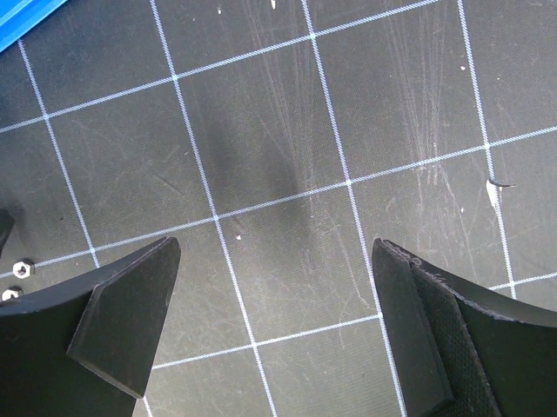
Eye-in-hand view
Left or right: where is the small silver nut at pixel (23, 268) relative to the jaws?
That's left.
how far in front of the tool tip is the blue tray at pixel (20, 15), along the approach
Around 6.6in forward.
How much left-right adjustment before the fingers are lined up with the blue tray?
Roughly 6.9in to the left.
please estimate depth for the small silver nut at pixel (23, 268)
The small silver nut at pixel (23, 268) sits about 10.8in away.
